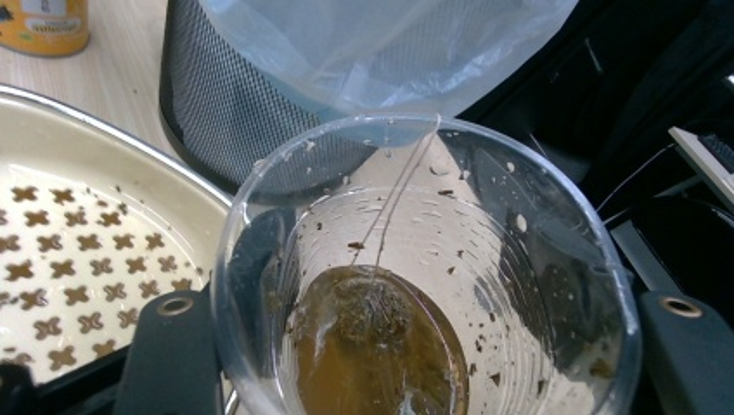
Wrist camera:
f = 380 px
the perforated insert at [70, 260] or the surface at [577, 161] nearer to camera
the perforated insert at [70, 260]
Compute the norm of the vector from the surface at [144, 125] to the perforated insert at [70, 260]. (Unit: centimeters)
19.9 cm
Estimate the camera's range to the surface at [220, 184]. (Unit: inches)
12.1 in
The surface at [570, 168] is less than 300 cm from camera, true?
yep
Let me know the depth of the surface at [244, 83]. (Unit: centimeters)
24.6 cm
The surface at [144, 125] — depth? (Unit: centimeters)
30.3 cm
